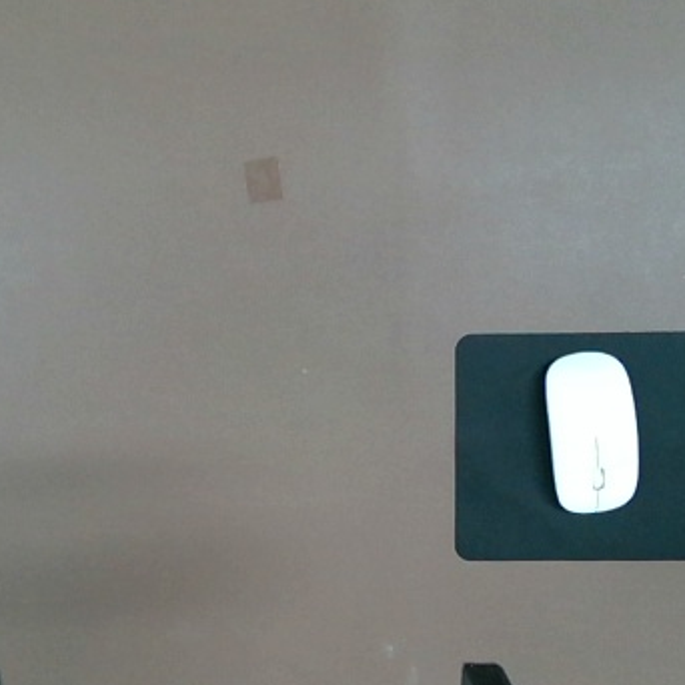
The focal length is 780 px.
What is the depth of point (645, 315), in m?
0.54
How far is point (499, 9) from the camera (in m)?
0.53
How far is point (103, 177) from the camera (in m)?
0.55
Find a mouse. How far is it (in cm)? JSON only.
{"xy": [591, 417], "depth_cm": 52.9}
